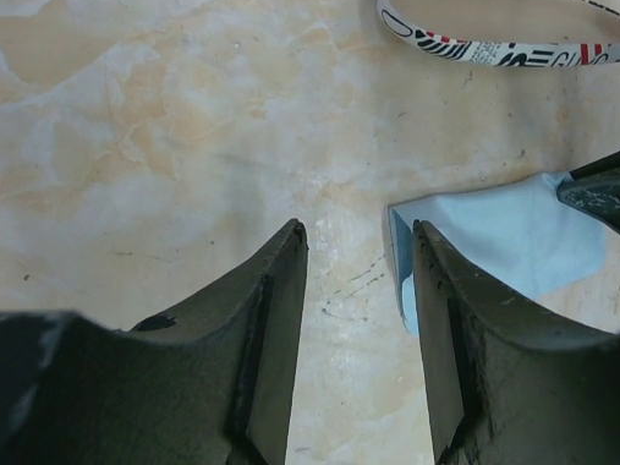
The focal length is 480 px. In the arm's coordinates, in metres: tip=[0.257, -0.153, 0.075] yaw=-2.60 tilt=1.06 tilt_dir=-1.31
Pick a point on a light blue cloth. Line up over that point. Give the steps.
Light blue cloth: at (515, 231)
Spot straight below the gripper: (297, 232)
Error right in the image ≈ 0.125 m
Error up in the image ≈ 0.000 m
Image right, in the arm's axes = (cos(yaw), sin(yaw)) = (cos(-2.60), sin(-2.60)) = (-0.857, -0.516)
Image up, in the arm's axes = (-sin(yaw), cos(yaw)) = (0.516, -0.857)
Move = error right × image right + error up × image up = 0.125 × (-0.857, -0.516) + 0.000 × (0.516, -0.857) = (-0.107, -0.065) m
New position = tip + move = (0.257, -0.153) + (-0.107, -0.065) = (0.150, -0.218) m
Length of the move = √((-0.107)² + (-0.065)²) = 0.125 m
Lined up before the move (within 0.02 m)? 0.125 ≥ 0.02, so no
